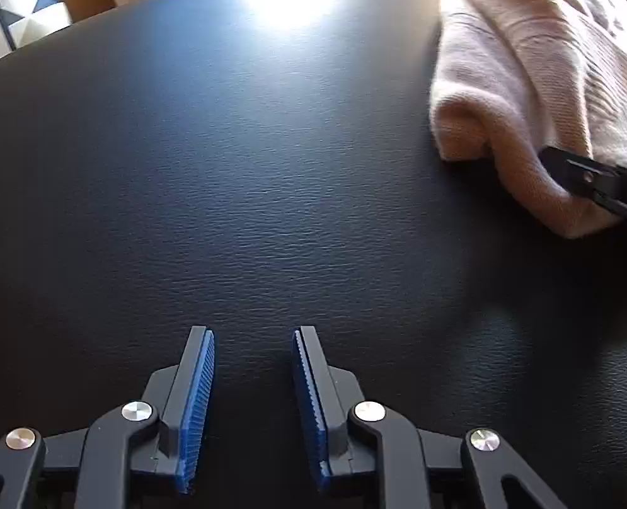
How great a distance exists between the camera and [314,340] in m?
0.11

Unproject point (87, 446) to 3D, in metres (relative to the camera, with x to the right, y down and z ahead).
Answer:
(-0.043, 0.040, 0.061)

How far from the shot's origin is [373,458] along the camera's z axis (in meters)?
0.07

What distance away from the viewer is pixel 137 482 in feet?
0.21

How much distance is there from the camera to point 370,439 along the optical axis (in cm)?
7.7

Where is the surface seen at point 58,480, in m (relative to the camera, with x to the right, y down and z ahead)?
(-0.051, 0.049, 0.059)

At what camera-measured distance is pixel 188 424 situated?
0.08 m

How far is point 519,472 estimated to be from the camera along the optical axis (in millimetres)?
63

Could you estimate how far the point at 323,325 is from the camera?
136mm

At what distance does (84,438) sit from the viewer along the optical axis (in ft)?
0.23

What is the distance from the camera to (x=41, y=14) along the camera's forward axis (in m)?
0.45
